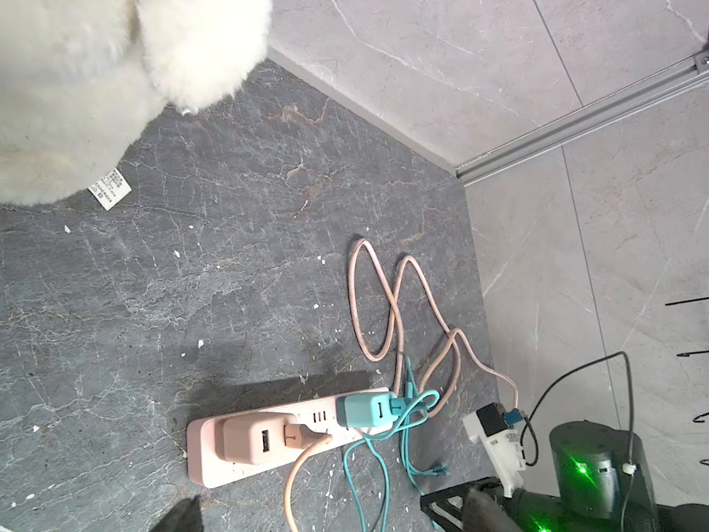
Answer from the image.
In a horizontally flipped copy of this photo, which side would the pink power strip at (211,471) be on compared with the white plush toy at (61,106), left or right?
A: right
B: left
B
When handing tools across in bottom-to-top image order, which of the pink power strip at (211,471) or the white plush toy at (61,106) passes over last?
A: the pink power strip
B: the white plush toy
B
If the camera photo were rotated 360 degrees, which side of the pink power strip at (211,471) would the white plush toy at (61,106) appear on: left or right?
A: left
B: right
A
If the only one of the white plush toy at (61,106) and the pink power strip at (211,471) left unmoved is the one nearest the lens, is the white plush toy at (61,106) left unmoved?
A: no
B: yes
B
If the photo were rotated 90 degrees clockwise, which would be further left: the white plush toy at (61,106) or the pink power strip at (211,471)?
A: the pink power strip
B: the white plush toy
A
